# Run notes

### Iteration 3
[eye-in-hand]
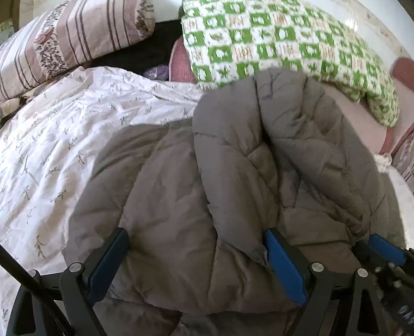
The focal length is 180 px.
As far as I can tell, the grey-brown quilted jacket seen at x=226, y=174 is 12cm from the camera.
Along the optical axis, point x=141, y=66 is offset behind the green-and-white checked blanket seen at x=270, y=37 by 13cm.

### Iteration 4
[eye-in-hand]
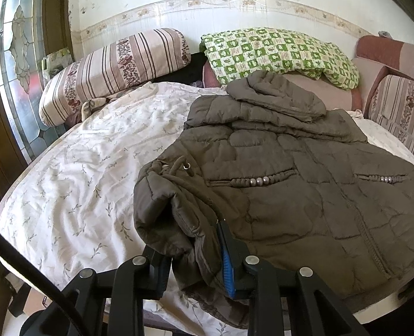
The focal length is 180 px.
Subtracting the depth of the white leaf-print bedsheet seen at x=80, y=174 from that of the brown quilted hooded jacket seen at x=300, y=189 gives -8cm.
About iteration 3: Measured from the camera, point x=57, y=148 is 22cm away.
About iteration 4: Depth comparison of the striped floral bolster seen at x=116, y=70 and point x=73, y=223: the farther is the striped floral bolster seen at x=116, y=70.
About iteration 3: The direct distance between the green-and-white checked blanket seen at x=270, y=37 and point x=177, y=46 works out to 24cm.
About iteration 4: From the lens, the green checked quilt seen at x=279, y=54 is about 55cm away.
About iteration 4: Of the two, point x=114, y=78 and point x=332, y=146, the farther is point x=114, y=78.
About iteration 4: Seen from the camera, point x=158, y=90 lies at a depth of 71cm.
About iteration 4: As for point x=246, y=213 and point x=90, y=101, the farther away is point x=90, y=101.
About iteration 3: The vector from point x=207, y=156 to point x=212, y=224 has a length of 5cm.
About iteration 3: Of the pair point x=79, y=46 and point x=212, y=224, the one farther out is point x=79, y=46.
